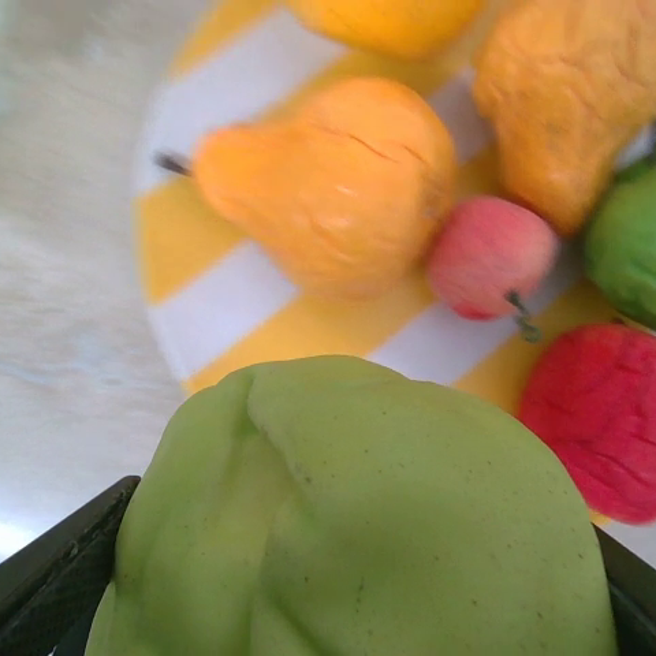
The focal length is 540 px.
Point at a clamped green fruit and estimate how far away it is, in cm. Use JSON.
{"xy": [354, 520], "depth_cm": 6.7}
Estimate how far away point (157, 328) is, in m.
0.199
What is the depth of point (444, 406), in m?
0.079
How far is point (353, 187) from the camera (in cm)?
14.6
